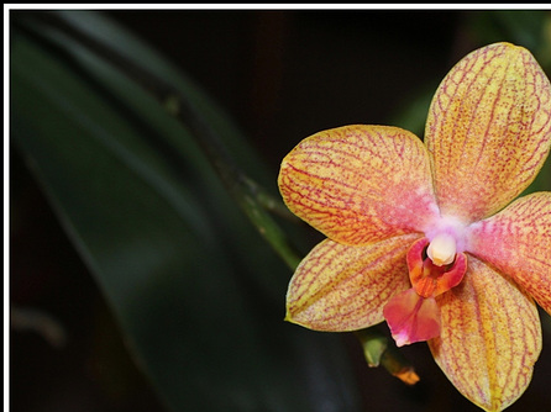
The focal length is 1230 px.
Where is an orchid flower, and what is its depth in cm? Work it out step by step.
Position in the image: (449, 228)
Edges: (378, 128), (538, 354)
Apparent size = √((538 − 378)² + (354 − 128)²) = 277 px
True size ≈ 5.1 cm
Distance from the camera = focal length × true size ÷ apparent size = 1230 × 5.1 ÷ 277 = 22.6 cm
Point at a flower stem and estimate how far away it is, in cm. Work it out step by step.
Position in the image: (229, 175)
Edges: (47, 12), (418, 379)
Apparent size = √((418 − 47)² + (379 − 12)²) = 522 px
True size ≈ 9.9 cm
Distance from the camera = focal length × true size ÷ apparent size = 1230 × 9.9 ÷ 522 = 23.3 cm
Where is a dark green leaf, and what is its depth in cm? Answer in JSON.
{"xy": [185, 271], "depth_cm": 29.0}
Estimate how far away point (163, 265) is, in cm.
28.3
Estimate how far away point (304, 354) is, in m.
0.309
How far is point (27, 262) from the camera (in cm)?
40.9
